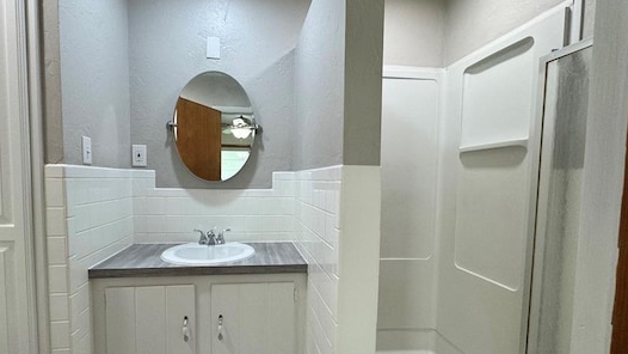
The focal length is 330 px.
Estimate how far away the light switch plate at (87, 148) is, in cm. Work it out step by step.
Endpoints: (86, 135), (87, 165)
True span ≈ 12.6 cm
Span in the image = √((87 - 86)² + (165 - 135)²) = 30 px
Distance = focal length · true span / span in the image = 330 · 12.6 / 30 = 138.6 cm
